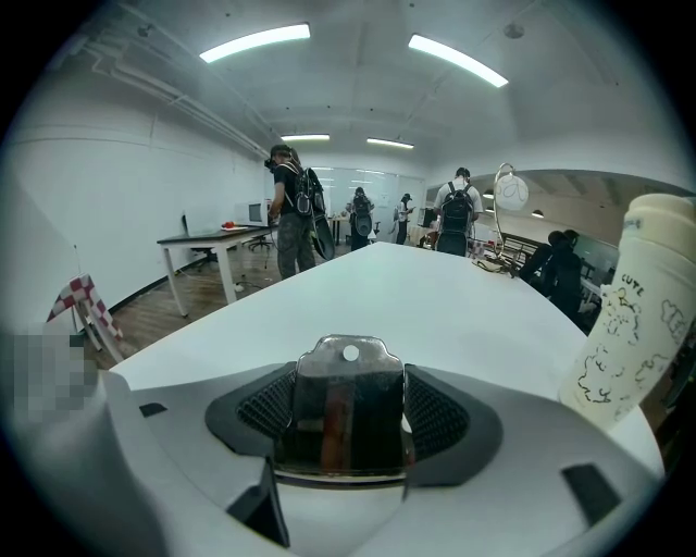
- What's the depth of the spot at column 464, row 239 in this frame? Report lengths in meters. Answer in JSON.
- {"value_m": 1.447}
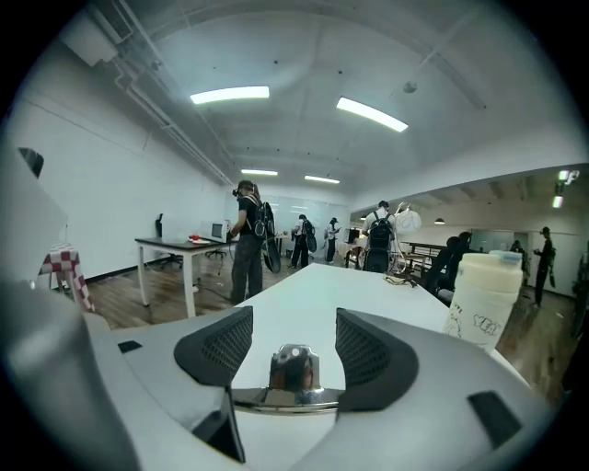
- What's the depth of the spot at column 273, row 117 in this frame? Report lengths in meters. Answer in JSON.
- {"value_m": 2.670}
